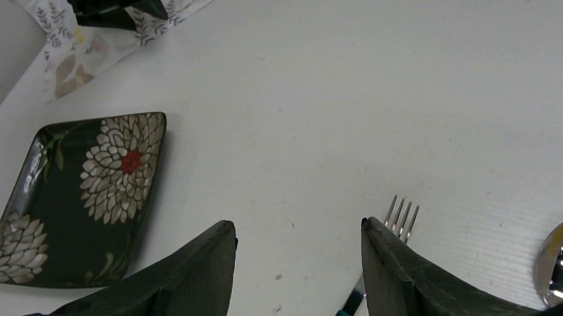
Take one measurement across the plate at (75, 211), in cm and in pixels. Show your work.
Physical size: about 19.2 cm
Opposite edges: (47, 287), (106, 117)
Apparent size = sqrt((106 - 47)^2 + (287 - 117)^2) = 180 px
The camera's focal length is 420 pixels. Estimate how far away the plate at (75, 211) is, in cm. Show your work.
Depth = focal length * physical size / apparent size = 420 * 19.2 / 180 = 44.8 cm
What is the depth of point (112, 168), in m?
0.461
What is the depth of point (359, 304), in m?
0.318
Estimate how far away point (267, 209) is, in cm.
38.5
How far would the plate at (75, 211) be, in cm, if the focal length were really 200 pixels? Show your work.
Depth = focal length * physical size / apparent size = 200 * 19.2 / 180 = 21.3 cm
